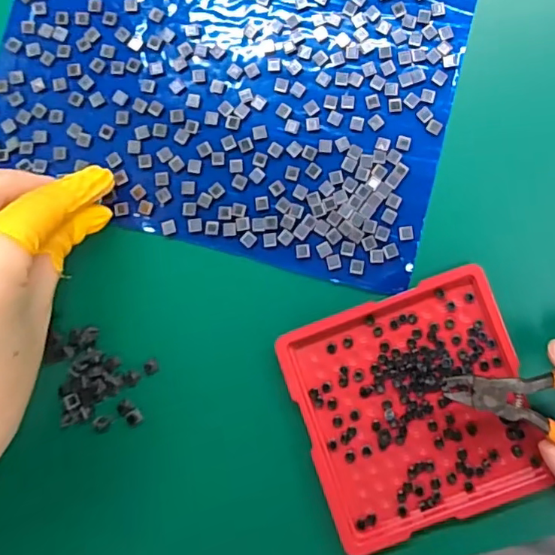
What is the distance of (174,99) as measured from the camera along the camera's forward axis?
0.852 feet

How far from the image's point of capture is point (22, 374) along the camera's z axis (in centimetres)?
22.6

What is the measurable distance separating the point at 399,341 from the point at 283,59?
145mm

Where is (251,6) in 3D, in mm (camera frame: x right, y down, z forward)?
(-13, -133, 244)

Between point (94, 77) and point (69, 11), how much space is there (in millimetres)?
37

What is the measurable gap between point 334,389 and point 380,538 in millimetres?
66

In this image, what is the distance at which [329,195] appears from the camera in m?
0.245

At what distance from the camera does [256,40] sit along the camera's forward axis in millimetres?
246

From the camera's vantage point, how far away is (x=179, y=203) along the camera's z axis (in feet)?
0.867

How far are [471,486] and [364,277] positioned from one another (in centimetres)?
10.4

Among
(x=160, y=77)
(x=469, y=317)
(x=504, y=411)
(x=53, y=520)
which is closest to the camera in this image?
(x=504, y=411)

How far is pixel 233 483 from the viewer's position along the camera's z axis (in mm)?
282

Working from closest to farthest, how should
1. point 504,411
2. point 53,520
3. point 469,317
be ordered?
point 504,411 < point 469,317 < point 53,520

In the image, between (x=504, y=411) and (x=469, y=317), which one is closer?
(x=504, y=411)

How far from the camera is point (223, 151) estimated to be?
255 millimetres

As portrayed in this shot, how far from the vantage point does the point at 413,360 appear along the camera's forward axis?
0.242m

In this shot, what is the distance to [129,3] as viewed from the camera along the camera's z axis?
0.259 meters

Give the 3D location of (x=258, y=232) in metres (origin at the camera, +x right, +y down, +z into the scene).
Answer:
(-0.007, -0.023, 0.255)

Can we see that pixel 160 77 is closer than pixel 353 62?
No

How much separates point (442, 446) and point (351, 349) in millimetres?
59

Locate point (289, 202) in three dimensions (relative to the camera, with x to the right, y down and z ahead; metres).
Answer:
(0.006, -0.037, 0.250)

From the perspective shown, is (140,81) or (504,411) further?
(140,81)
